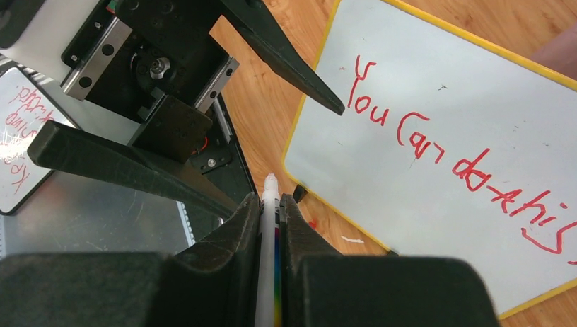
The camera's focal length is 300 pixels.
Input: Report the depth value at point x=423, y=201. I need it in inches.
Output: 14.1 in.
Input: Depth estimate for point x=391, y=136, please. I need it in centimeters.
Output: 34.5 cm.
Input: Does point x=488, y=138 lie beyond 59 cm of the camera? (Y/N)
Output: N.
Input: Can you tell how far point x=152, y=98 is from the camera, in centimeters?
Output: 18.9 cm.
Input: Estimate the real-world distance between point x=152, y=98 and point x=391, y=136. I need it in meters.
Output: 0.255 m.
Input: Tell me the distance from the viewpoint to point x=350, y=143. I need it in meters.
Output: 0.381 m.
